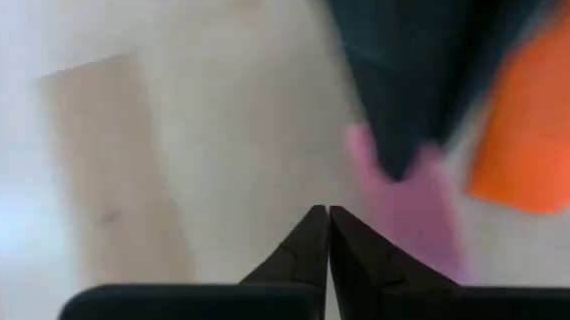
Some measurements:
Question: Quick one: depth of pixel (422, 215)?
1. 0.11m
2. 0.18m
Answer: 1

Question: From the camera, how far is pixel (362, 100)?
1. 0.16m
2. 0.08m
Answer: 2

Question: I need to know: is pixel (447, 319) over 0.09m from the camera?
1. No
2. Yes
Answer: 1

